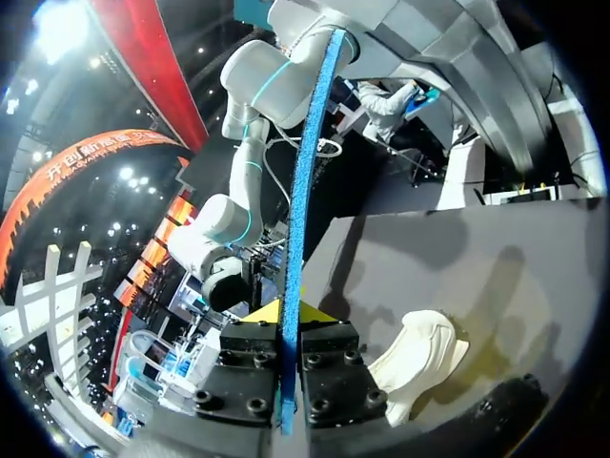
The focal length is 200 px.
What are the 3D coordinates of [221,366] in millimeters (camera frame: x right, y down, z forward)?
(-30, 54, 61)

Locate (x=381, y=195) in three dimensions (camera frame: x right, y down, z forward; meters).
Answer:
(1.020, -0.406, 2.295)

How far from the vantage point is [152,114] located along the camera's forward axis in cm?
314.5

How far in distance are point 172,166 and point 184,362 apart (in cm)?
526.5

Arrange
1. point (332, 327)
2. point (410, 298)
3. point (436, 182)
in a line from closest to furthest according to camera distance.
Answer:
point (332, 327), point (410, 298), point (436, 182)

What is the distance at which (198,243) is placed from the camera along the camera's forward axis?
0.393m

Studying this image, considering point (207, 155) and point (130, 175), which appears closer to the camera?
point (207, 155)

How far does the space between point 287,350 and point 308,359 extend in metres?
0.014

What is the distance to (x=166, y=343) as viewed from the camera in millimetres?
3960

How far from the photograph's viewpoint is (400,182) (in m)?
2.036

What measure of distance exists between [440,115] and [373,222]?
746 mm

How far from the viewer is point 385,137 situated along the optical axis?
147.6cm

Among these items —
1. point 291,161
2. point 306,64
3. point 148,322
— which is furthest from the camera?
point 148,322

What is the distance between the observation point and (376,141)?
1569 mm

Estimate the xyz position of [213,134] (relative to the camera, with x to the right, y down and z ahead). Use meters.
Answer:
(-1.026, -1.149, 2.118)

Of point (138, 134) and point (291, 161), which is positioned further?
point (138, 134)

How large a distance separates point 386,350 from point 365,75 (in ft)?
2.134

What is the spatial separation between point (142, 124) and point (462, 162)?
5375 millimetres

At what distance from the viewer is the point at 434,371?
16.1 cm

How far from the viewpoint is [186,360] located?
3.718 m

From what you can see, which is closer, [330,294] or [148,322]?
[330,294]

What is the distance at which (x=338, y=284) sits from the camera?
2.080 ft

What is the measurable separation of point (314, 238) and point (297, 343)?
7.785ft
